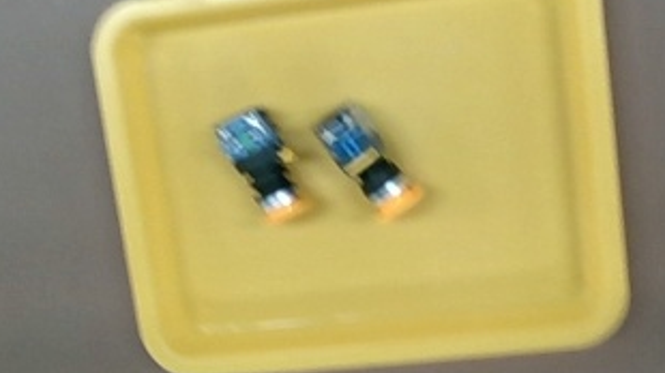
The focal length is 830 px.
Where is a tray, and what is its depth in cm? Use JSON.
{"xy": [470, 52], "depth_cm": 55.4}
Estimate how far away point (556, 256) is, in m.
0.567
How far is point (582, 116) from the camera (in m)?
0.533
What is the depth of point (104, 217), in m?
0.601
